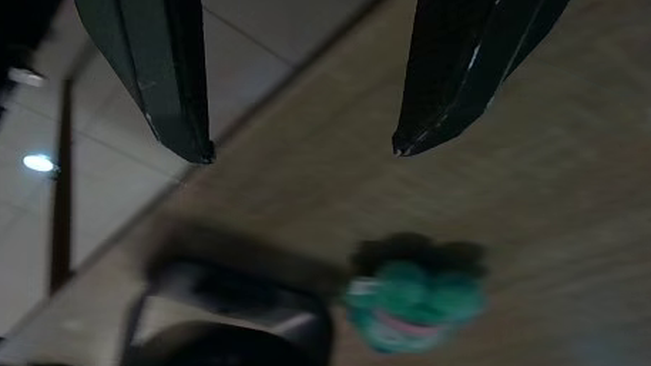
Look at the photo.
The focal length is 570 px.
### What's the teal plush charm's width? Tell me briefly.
Roughly 74 mm.

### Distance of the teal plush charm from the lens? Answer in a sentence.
It's roughly 305 mm from the lens.

